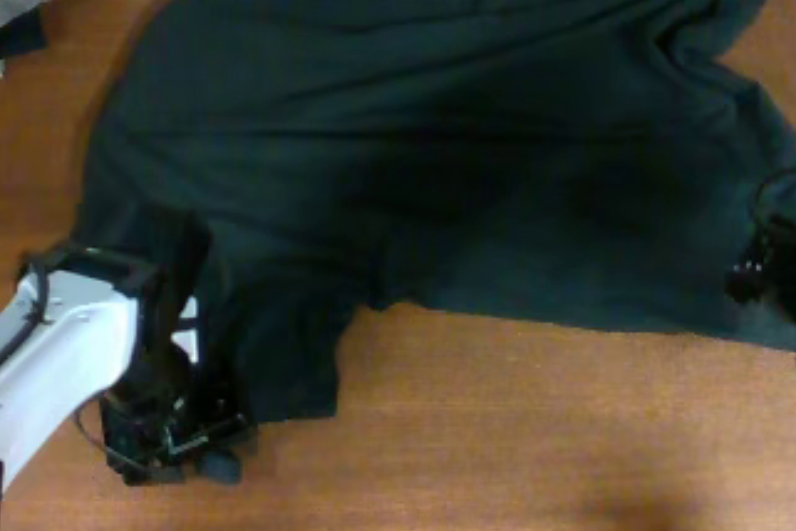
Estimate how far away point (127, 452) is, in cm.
78.2
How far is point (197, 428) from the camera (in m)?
0.780
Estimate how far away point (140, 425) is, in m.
0.758
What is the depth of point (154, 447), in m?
0.779
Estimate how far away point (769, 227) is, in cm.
76.5
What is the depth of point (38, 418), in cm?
53.3
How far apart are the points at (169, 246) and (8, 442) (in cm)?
25.0
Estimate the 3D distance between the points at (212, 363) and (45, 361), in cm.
27.2
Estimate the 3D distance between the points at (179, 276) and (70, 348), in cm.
18.6
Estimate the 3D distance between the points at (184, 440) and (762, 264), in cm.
40.9
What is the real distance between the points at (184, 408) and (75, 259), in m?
0.163
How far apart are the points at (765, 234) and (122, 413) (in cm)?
44.5
